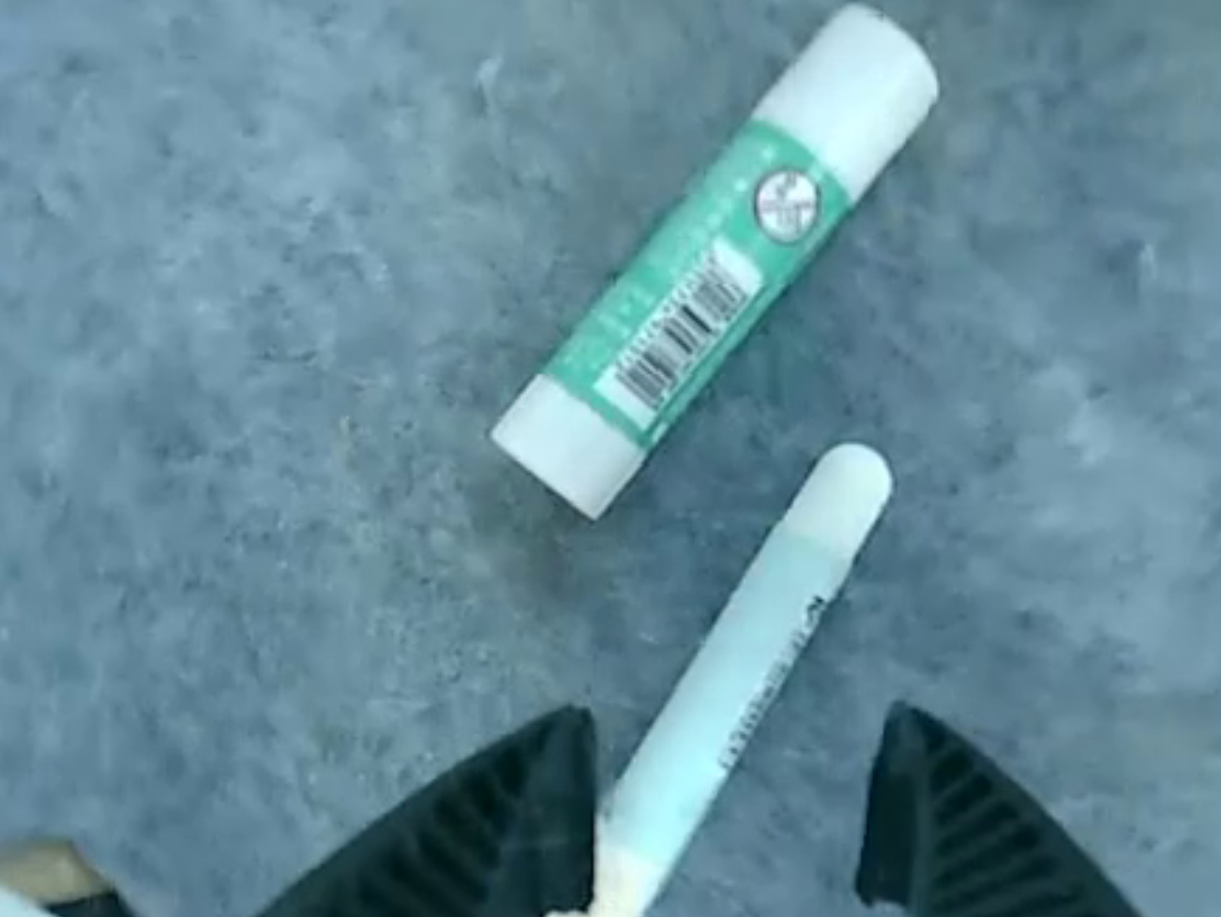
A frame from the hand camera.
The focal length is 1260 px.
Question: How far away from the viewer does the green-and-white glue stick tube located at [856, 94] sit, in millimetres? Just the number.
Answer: 185

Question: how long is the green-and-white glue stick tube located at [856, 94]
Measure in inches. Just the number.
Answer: 3.3

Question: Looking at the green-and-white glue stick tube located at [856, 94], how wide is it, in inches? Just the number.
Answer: 0.8

